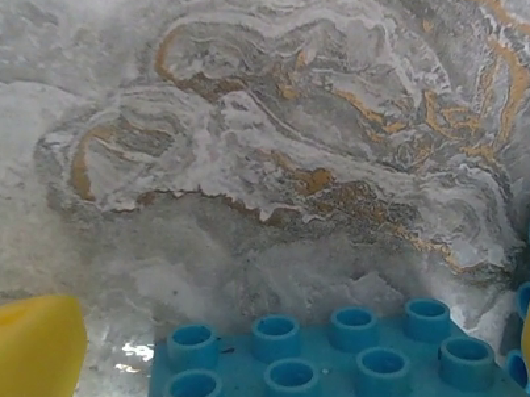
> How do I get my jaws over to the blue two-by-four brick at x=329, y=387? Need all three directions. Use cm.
right 0.5 / down 0.6 / back 0.8
